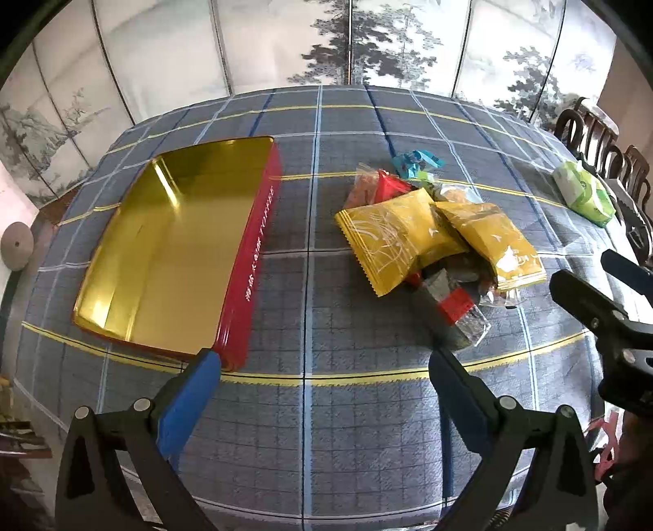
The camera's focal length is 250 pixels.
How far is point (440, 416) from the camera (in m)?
0.15
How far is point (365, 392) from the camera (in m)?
0.16
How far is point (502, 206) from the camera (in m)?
0.26
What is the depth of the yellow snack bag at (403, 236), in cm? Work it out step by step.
Actual size ≈ 5.9 cm
Edges: (384, 201), (420, 268)
Size in the image = √((420 - 384)² + (268 - 201)²) = 76 px
Depth = focal length · actual size / size in the image = 250 · 5.9 / 76 = 19.4 cm
